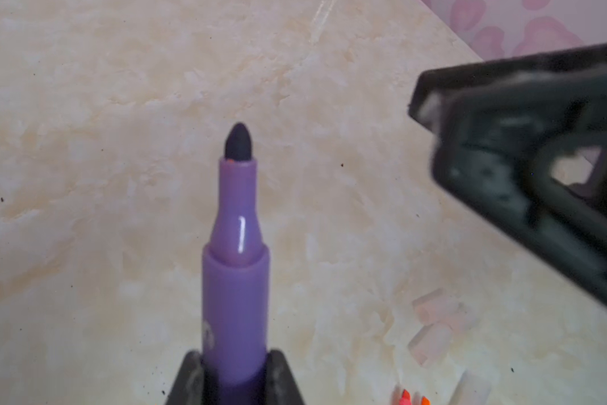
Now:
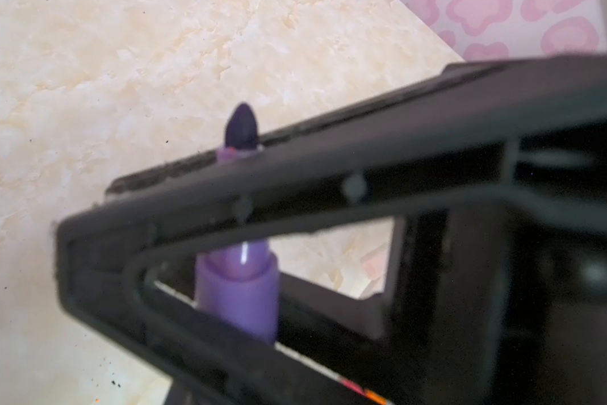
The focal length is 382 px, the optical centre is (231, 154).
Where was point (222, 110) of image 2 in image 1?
[280, 137]
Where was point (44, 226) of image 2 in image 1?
[110, 232]
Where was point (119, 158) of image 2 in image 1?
[180, 174]
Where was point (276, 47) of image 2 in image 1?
[335, 80]
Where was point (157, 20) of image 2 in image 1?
[222, 45]
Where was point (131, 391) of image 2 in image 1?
hidden
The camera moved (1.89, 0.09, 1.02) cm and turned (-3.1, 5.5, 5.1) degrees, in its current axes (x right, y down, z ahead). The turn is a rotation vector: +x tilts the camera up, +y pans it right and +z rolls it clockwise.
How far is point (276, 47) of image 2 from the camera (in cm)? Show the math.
In image 1: (335, 80)
Lens distortion: small, but non-square pixels can throw off triangulation
Depth ≈ 46.6 cm
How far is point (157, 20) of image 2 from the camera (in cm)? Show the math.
In image 1: (222, 45)
Lens distortion: small, but non-square pixels can throw off triangulation
Depth ≈ 43.3 cm
